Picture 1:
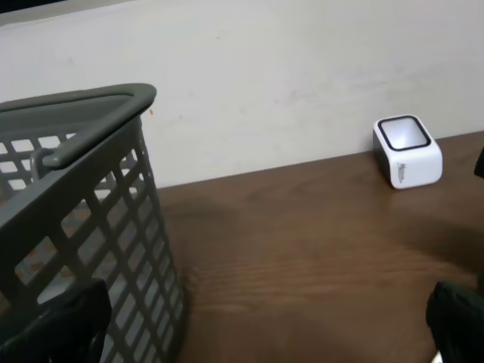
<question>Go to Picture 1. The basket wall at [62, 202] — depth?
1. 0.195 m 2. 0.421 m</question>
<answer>1</answer>
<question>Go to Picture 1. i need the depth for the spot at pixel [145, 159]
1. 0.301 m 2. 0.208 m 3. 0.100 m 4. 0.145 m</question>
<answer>1</answer>
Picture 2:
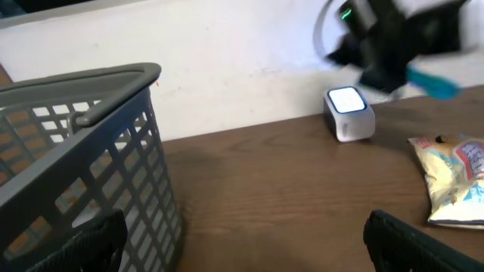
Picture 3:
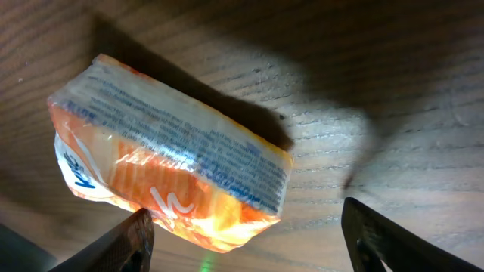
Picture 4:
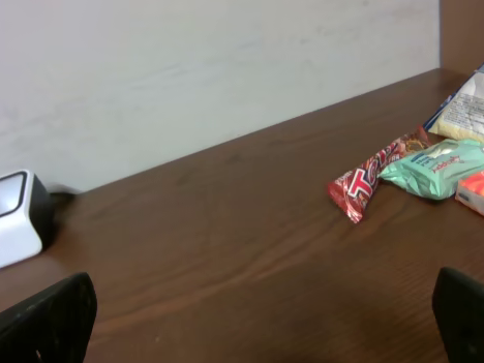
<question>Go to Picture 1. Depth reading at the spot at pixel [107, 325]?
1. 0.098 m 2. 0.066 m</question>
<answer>1</answer>
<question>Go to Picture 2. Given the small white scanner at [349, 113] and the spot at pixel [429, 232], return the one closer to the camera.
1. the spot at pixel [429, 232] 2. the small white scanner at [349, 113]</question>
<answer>1</answer>
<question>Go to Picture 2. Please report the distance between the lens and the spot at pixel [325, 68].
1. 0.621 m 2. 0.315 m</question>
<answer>1</answer>
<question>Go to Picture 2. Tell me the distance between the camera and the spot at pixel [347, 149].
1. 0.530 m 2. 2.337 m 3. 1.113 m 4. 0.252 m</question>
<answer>1</answer>
